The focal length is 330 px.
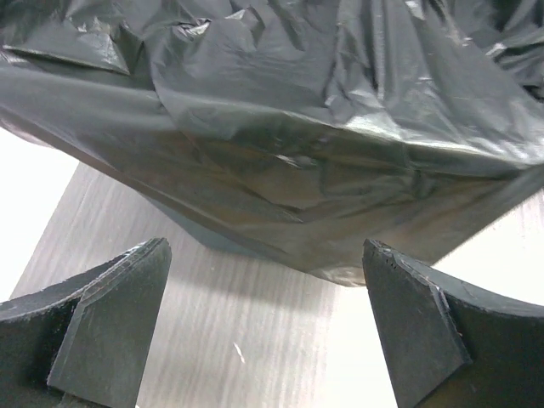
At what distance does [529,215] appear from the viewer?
0.46m

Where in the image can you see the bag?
[297,110]

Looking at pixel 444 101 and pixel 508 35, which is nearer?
pixel 444 101

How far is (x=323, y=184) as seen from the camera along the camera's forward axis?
0.14 metres

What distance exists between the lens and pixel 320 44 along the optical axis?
6.16 inches

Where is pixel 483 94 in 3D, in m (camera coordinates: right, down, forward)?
(0.083, -0.044, 0.130)

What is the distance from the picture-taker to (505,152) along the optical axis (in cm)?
11.5

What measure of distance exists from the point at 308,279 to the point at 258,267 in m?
0.07

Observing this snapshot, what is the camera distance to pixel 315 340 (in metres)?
0.41

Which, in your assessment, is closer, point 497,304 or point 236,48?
point 497,304

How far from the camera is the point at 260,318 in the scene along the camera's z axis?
0.42m

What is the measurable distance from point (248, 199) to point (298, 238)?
0.157ft

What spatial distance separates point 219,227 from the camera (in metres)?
0.21

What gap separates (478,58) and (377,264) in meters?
0.10

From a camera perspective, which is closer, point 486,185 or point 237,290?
point 486,185

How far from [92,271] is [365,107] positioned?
10.8 centimetres

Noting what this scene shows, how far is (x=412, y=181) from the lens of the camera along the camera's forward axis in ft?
0.43

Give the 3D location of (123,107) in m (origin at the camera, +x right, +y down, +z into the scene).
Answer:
(-0.062, -0.041, 0.139)
